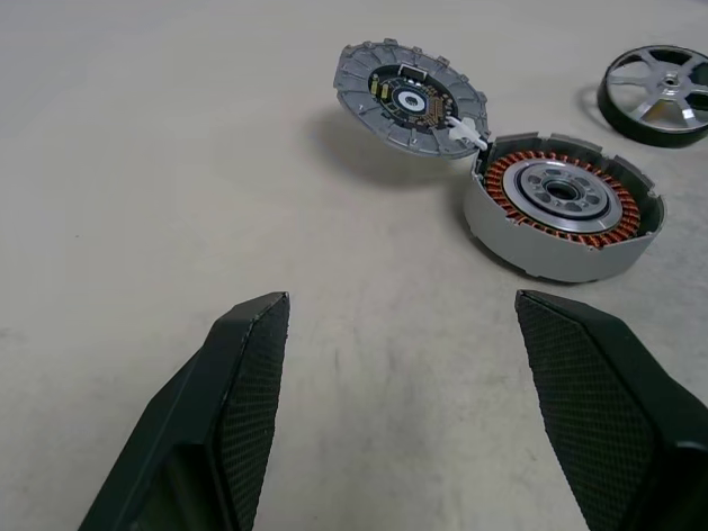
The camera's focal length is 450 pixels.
Q1. Which is closer to the camera if you compare the spot at (15, 515) and the spot at (341, 296)?
A1. the spot at (15, 515)

Q2. Give the depth of the spot at (435, 433) relative to the camera.
A2. 0.157 metres

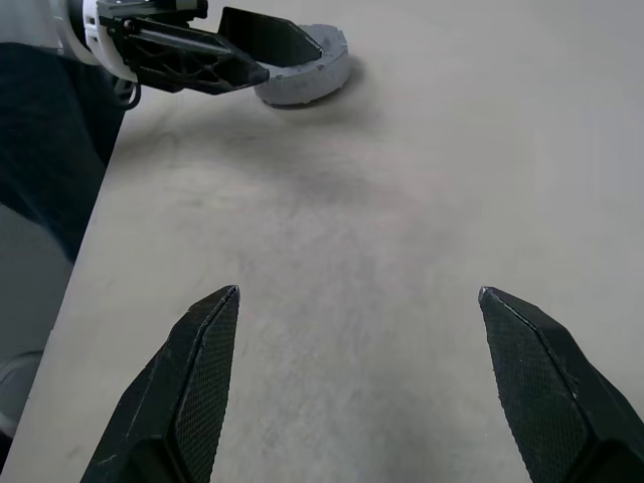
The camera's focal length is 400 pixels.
Q3. Which is closer to the camera if you compare the spot at (328, 157) and the spot at (396, 285)?
A3. the spot at (396, 285)

Q4. Give the depth of the spot at (165, 126) relative to the camera.
A4. 0.336 metres

